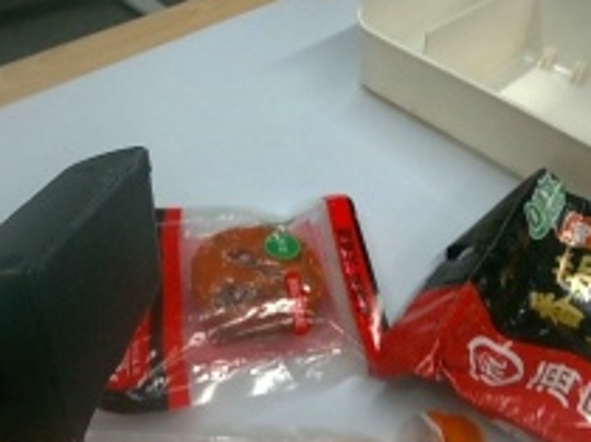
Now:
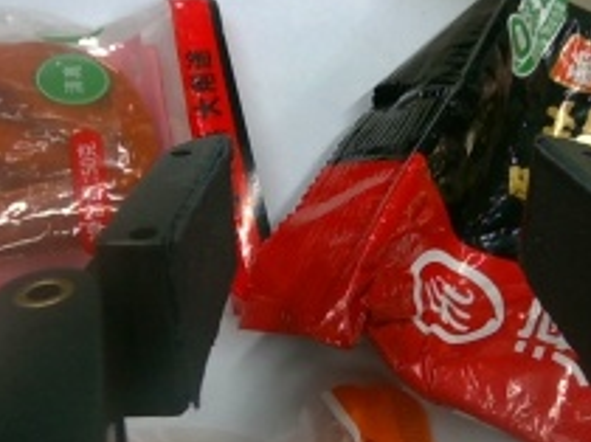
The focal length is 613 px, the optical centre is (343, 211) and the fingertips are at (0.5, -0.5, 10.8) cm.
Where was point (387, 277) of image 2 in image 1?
[454, 346]
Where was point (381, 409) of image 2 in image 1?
[454, 425]
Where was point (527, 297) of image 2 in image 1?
[536, 364]
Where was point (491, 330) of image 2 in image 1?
[515, 379]
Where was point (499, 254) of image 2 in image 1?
[521, 341]
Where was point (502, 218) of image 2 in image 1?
[524, 321]
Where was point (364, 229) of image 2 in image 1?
[440, 322]
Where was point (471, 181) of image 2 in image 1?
[504, 299]
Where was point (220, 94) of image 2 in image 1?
[357, 252]
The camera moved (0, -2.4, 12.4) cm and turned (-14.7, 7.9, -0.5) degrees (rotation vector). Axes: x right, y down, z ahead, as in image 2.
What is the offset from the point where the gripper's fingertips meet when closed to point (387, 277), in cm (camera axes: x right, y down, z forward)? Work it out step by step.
In image 1: (454, 346)
Lens distortion: small
With the camera's turn undone = (454, 346) rotated by (14.7, -7.9, 0.5) degrees = (366, 186)
Shift in y = 186 - 277 = -91 px
Pixels from centre = 186 - 211 = -25 px
Depth = (focal length * move down - pixels from centre * move ahead) / shift = (613 * (-2.4) - (-25) * 12.4) / (-91) = (-1471.2 - (-310)) / (-91) = -1161.2 / (-91) = 12.8 cm
Right of the camera = (x - centre x) * depth / focal length = (387 - 343) * 12.8 / 613 = 0.9 cm
Down from the camera = (y - centre y) * depth / focal length = (277 - 211) * 12.8 / 613 = 1.4 cm
Offset = (right, down, depth) - fingertips = (0.9, 1.4, 12.8) - (0.5, -0.5, 10.8) = (0.4, 1.9, 2.0) cm
Would the fingertips close on that exact spot? no
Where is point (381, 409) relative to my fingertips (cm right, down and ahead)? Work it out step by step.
In image 1: (454, 425)
Lens distortion: small
With the camera's turn undone = (454, 425) rotated by (14.7, -7.9, 0.5) degrees = (363, 258)
Shift in y = 258 - 409 = -151 px
Pixels from centre = 258 - 211 = 47 px
Depth = (focal length * move down - pixels from centre * move ahead) / shift = (613 * (-2.4) - 47 * 12.4) / (-151) = (-1471.2 - 582.8) / (-151) = -2054 / (-151) = 13.6 cm
Right of the camera = (x - centre x) * depth / focal length = (381 - 343) * 13.6 / 613 = 0.8 cm
Down from the camera = (y - centre y) * depth / focal length = (409 - 211) * 13.6 / 613 = 4.4 cm
Offset = (right, down, depth) - fingertips = (0.8, 4.4, 13.6) - (0.5, -0.5, 10.8) = (0.3, 4.9, 2.8) cm
Would the fingertips close on that exact spot? no
